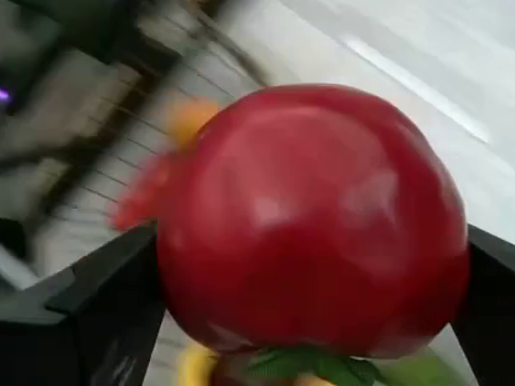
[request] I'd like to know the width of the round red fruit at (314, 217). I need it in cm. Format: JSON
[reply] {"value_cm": 6.1}
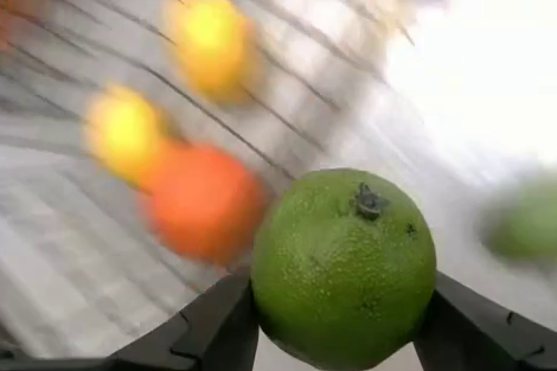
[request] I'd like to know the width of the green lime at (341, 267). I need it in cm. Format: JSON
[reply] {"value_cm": 4.2}
